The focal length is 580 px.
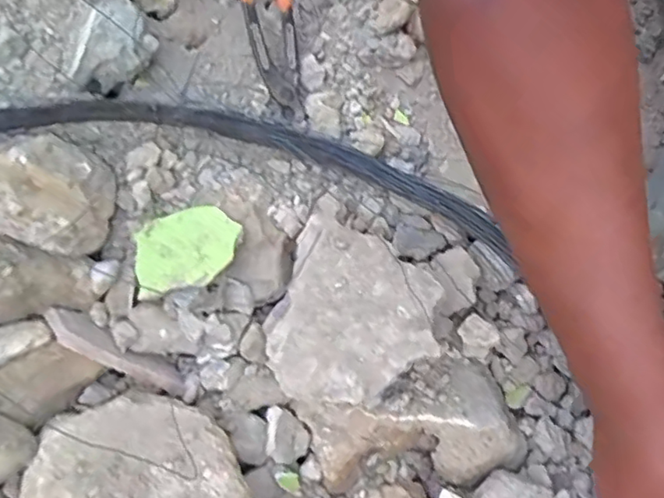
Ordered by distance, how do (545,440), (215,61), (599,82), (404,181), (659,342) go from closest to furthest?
1. (599,82)
2. (659,342)
3. (545,440)
4. (404,181)
5. (215,61)

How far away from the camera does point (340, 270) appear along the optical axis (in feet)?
1.351

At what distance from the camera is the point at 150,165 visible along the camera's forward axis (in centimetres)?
45.2

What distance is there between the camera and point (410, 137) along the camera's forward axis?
51.2 centimetres

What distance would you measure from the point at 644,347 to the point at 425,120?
0.307 metres

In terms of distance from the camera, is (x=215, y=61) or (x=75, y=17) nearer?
(x=75, y=17)

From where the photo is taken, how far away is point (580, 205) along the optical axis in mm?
255

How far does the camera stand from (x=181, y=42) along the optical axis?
516mm

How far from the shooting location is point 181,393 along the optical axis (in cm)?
42.2

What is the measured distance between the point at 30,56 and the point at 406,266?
0.320m

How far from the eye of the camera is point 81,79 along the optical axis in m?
0.464

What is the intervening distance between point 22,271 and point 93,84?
0.165m

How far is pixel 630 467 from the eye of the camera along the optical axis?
0.275 meters

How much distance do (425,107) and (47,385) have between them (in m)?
0.368

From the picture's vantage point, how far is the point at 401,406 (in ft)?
1.283

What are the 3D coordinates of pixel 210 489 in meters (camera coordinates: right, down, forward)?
(-0.071, 0.143, 0.356)

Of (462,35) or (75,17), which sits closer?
(462,35)

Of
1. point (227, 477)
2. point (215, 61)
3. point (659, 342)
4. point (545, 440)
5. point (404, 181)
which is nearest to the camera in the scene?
point (659, 342)

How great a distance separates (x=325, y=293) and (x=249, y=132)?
153 mm

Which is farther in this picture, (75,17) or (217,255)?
(75,17)

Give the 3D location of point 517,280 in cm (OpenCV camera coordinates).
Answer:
(15.2, 2.6, 45.4)

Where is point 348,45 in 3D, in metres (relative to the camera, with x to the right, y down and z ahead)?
(0.018, -0.189, 0.538)

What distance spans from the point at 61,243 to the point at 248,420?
17.0 cm
